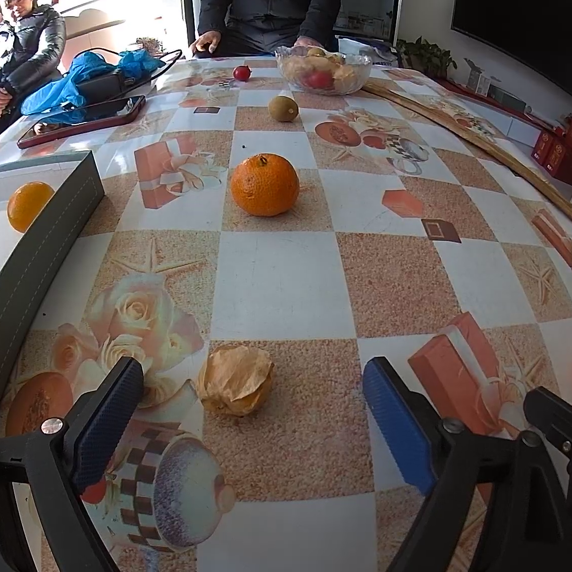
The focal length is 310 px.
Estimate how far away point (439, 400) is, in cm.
10.7
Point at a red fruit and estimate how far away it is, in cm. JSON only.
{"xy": [242, 72], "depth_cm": 34.6}
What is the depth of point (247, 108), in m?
0.287
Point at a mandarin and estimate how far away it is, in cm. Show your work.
Location: (264, 184)
Opposite edges: (229, 185), (299, 185)
Size in pixels = 299 - 229 = 70 px
Real size ~ 3.8 cm
Depth = focal length * real size / size in pixels = 310 * 3.8 / 70 = 16.8 cm
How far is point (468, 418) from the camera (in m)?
0.100
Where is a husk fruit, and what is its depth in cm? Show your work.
Location: (237, 378)
Opposite edges: (198, 374), (270, 385)
Size in pixels = sqrt((270 - 198)**2 + (385 - 374)**2) = 73 px
Real size ~ 2.5 cm
Depth = focal length * real size / size in pixels = 310 * 2.5 / 73 = 10.6 cm
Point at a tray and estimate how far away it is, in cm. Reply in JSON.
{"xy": [21, 257], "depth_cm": 11.9}
